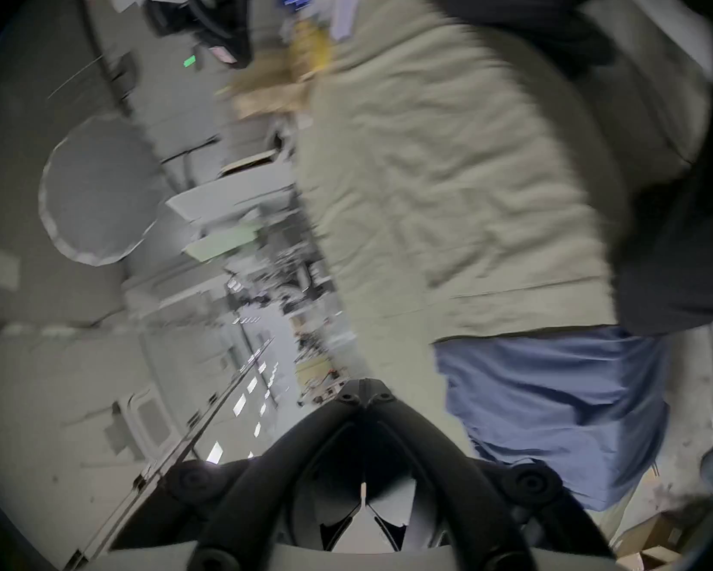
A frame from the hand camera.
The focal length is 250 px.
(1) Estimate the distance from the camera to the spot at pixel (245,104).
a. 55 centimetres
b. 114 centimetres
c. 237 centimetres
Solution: a.
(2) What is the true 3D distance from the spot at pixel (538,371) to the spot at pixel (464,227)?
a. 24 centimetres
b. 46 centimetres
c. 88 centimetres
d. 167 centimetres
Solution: a.
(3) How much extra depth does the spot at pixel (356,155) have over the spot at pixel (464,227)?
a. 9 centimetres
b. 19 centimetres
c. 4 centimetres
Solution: b.
